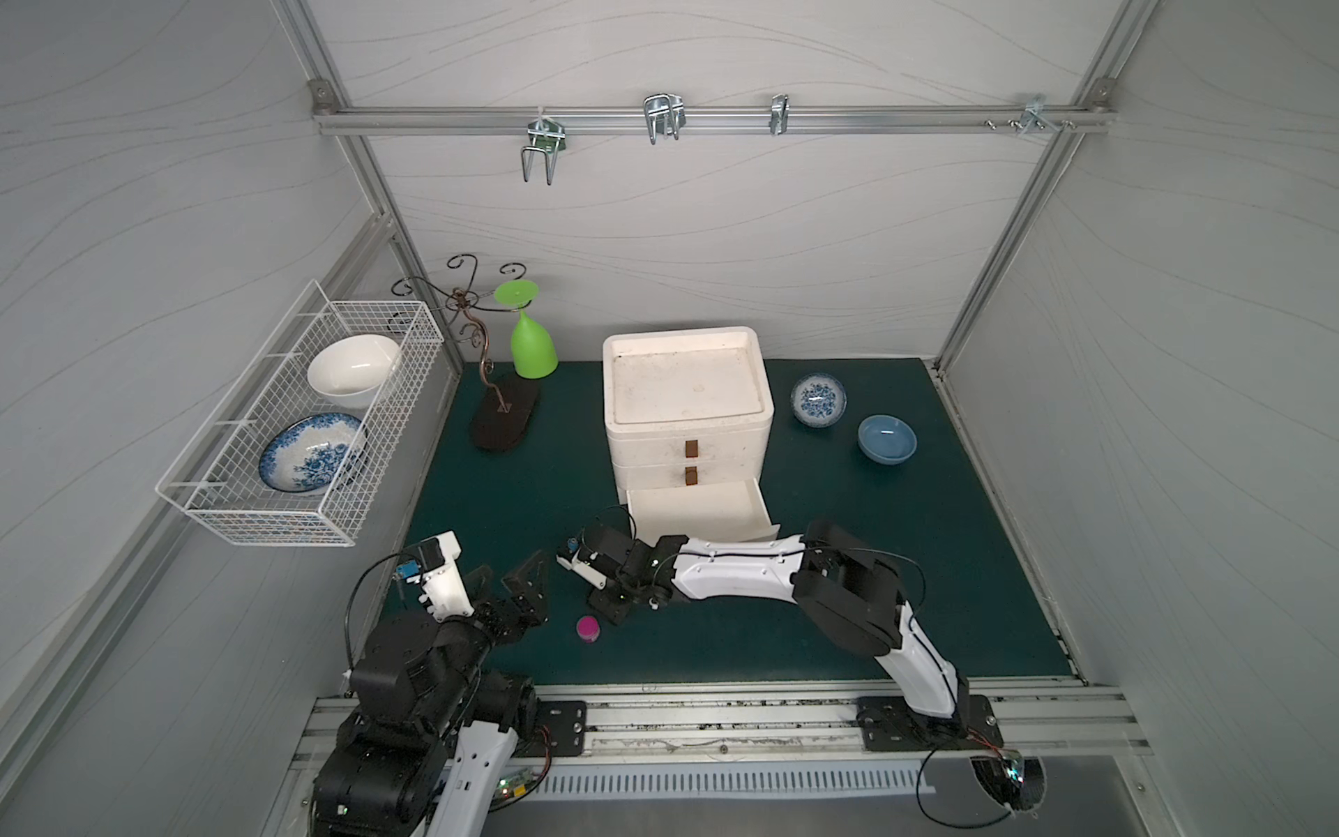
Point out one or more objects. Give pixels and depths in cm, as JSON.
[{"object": "pink paint can", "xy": [588, 628], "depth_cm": 81.9}, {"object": "green upturned wine glass", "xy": [533, 354], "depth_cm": 94.5}, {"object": "small blue patterned bowl", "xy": [819, 400], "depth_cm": 114.0}, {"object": "aluminium base rail", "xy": [738, 722], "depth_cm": 76.3}, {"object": "dark metal glass rack", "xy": [496, 425], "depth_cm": 110.1}, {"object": "plain blue bowl", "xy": [889, 439], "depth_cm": 107.6}]
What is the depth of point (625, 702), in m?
0.777
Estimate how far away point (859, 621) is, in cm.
50.9
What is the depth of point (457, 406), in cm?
115.2
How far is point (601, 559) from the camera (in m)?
0.684
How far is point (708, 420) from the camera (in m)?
0.810
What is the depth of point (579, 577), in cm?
78.2
